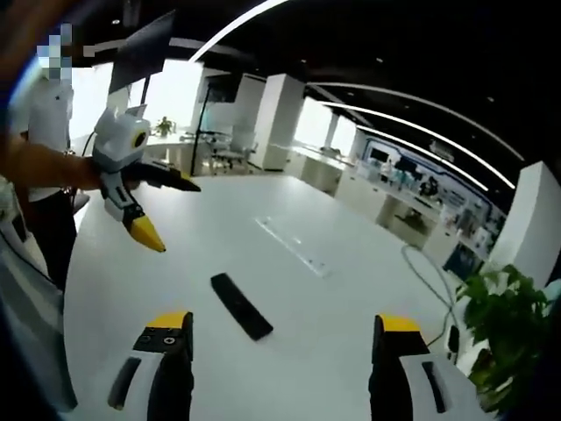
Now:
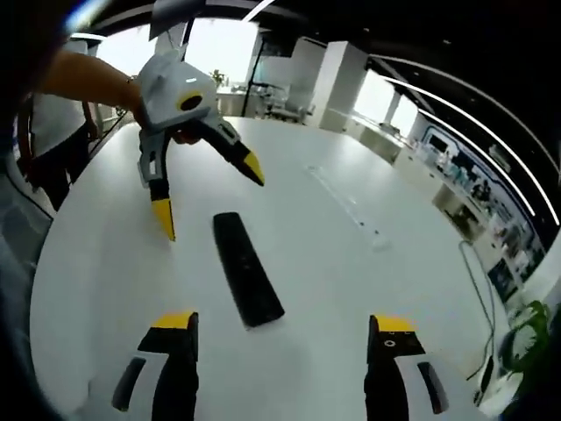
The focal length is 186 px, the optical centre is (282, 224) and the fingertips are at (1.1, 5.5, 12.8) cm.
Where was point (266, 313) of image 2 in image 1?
[259, 330]
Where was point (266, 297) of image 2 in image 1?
[256, 318]
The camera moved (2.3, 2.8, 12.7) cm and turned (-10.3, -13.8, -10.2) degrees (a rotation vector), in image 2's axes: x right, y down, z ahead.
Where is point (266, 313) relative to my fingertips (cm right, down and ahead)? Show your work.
Match in image 1: (259, 330)
Lens distortion: too large to triangulate
Depth by eye ≈ 16.2 cm
Right of the camera ≈ -1.6 cm
Down from the camera ≈ 8.5 cm
From the fingertips = (right, down, depth) - fingertips = (-1.6, 8.5, 16.2) - (1.1, 5.5, 12.8) = (-2.7, 3.0, 3.4) cm
Between the fingers? no
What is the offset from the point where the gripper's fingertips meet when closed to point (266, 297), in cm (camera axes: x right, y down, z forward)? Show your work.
Match in image 1: (256, 318)
Lens distortion: too large to triangulate
Depth by eye ≈ 17.4 cm
Right of the camera ≈ -1.6 cm
Down from the camera ≈ 7.2 cm
From the fingertips = (right, down, depth) - fingertips = (-1.6, 7.2, 17.4) - (1.1, 5.5, 12.8) = (-2.7, 1.7, 4.6) cm
Between the fingers? no
